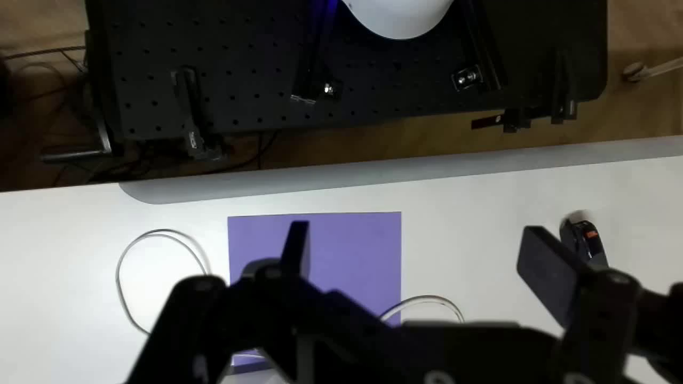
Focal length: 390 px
Need depth of the purple sheet at 352,251 from the camera. I need it in centimetres. No need to be exact. Number only.
60
Is the black stapler at 587,240 in excess of 80 cm from the lens?
no
Depth order question: does pixel 579,176 come after pixel 187,30 going away from the camera?
yes
In three-dimensional space, how far apart are the black stapler at 587,240 and pixel 579,176, in centimetres? No need to be exact. Number only.
11
what depth is pixel 660,308 at
I need it in centimetres. No need to be exact. Number only.
11
27 cm: is pixel 239,240 farther than that from the camera?
yes
